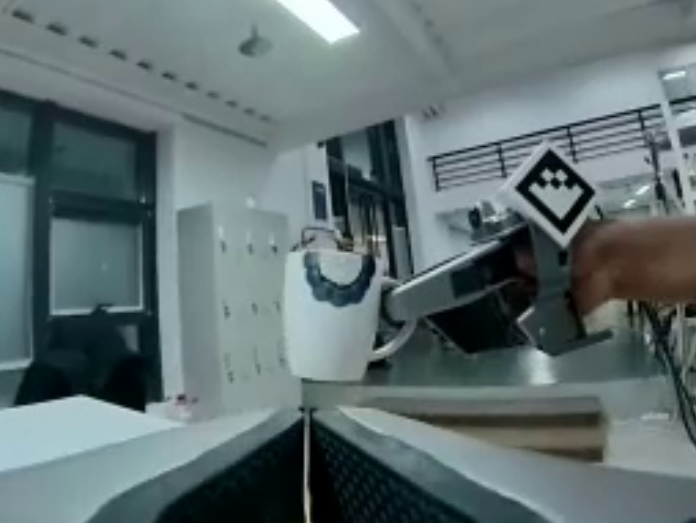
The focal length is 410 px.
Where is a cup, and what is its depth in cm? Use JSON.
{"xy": [335, 310], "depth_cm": 28.9}
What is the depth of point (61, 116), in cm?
281.4
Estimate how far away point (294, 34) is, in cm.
279.2
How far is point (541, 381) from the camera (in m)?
2.895
